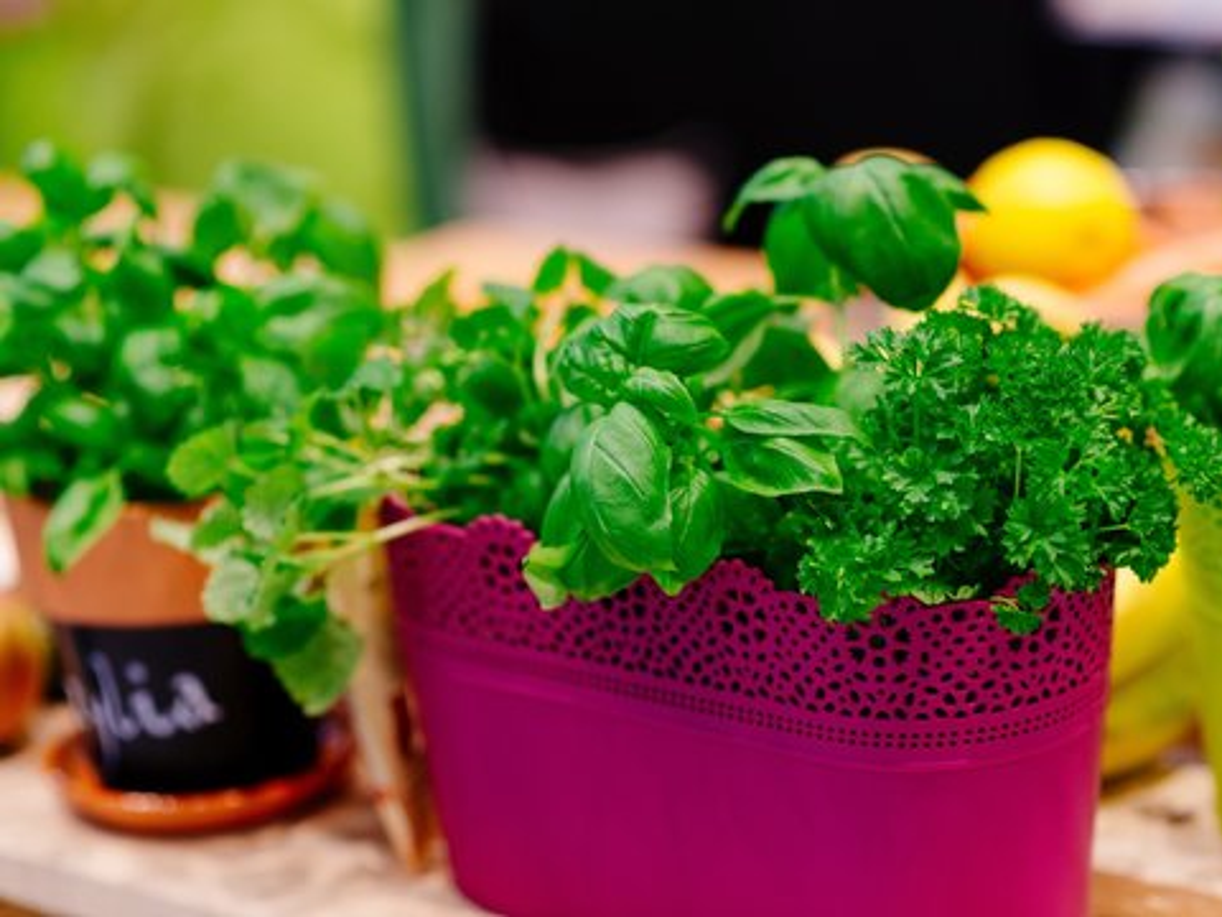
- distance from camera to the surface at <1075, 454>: 87 centimeters
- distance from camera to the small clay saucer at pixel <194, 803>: 110 centimeters
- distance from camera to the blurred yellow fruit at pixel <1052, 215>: 129 centimeters
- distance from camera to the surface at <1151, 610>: 109 centimeters
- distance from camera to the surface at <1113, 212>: 132 centimeters
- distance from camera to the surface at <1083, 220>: 130 centimeters
